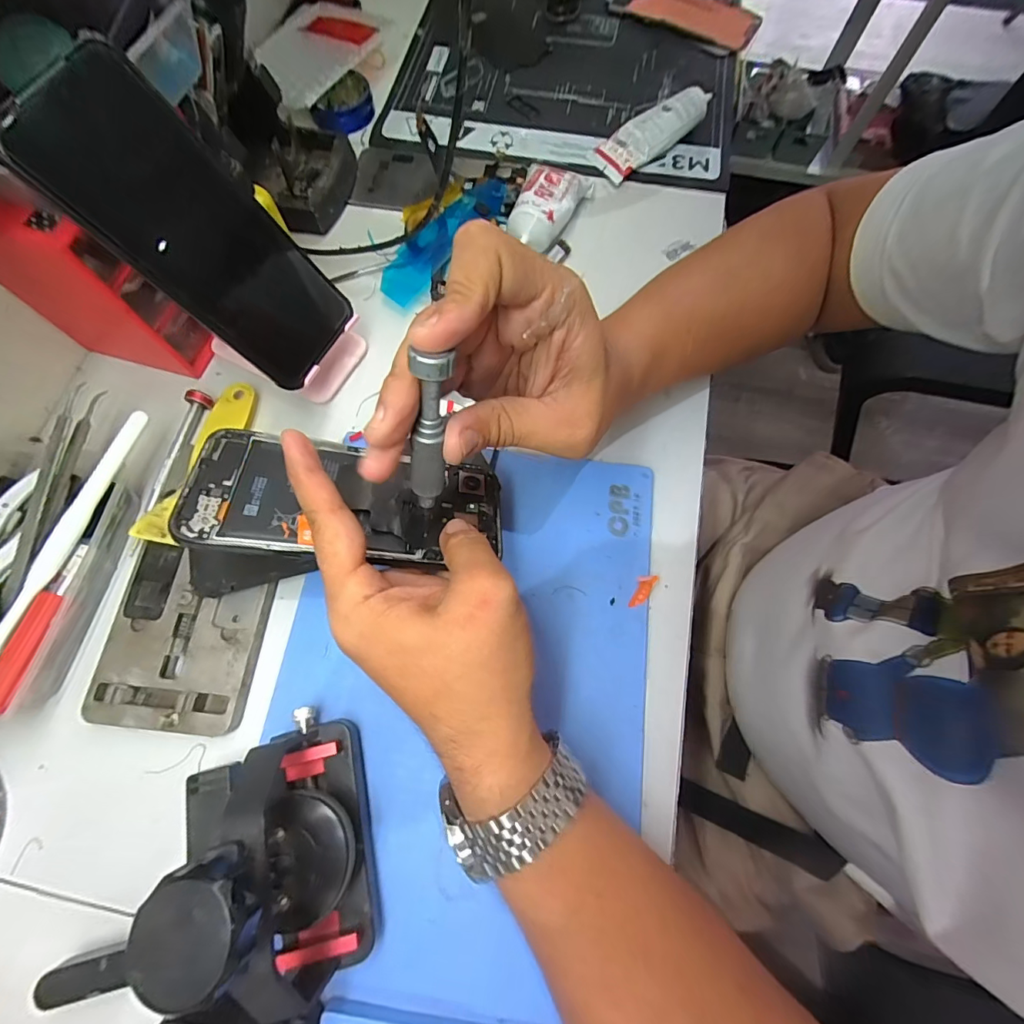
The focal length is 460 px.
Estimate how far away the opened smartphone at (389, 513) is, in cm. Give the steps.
Opposite edges: (184, 486), (500, 518)
True size parallel to the image plane ~ 17.2 cm
Size in the image = sqrt((500 - 184)**2 + (518 - 486)**2) = 318 px
Distance from the camera = focal length * true size / size in the image = 460 * 17.2 / 318 = 24.9 cm
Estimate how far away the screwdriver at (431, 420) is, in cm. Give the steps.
Opposite edges: (431, 353), (431, 507)
True size parallel to the image plane ~ 6.5 cm
Size in the image = 507 - 353 = 154 px
Distance from the camera = focal length * true size / size in the image = 460 * 6.5 / 154 = 19.4 cm
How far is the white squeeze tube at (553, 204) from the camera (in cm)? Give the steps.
Opposite edges: (571, 171), (532, 249)
True size parallel to the image plane ~ 7.4 cm
Size in the image = sqrt((571 - 532)**2 + (249 - 171)**2) = 87 px
Distance from the camera = focal length * true size / size in the image = 460 * 7.4 / 87 = 39.1 cm
